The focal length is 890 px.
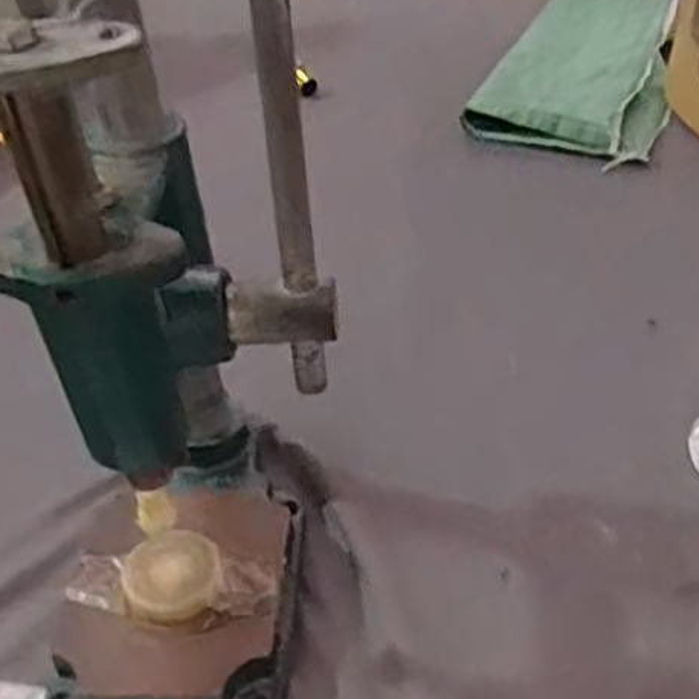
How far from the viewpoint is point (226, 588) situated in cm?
45.5

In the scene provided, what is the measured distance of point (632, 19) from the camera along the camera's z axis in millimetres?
1001

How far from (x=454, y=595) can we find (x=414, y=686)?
6.0 centimetres

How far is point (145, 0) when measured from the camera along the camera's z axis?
41.58 inches

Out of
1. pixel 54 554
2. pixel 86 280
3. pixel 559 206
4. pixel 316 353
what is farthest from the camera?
pixel 559 206

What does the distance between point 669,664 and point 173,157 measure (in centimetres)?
35.8

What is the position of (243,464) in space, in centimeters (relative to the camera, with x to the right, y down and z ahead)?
(-6.3, 7.0, 53.8)

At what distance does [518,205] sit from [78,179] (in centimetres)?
57.6

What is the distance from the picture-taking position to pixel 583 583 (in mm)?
497

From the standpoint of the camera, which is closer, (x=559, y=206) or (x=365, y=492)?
(x=365, y=492)

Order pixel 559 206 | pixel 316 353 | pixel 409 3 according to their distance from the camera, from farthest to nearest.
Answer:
pixel 409 3
pixel 559 206
pixel 316 353

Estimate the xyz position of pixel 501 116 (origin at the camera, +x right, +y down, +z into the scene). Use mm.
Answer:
(145, -220, 859)

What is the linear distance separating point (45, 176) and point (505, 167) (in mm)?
610

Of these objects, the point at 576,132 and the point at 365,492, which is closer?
the point at 365,492

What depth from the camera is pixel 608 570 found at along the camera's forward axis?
50.2 cm

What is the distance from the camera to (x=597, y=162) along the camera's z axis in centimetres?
83.2

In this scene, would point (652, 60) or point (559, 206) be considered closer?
point (559, 206)

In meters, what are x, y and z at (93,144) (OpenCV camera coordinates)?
(-0.110, -0.089, 0.408)

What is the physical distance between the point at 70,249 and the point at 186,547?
195 millimetres

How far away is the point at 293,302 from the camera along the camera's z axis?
0.372 metres

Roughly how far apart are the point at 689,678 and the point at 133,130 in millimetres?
385

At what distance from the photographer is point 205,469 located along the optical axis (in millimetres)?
532

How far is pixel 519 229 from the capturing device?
81.3 centimetres
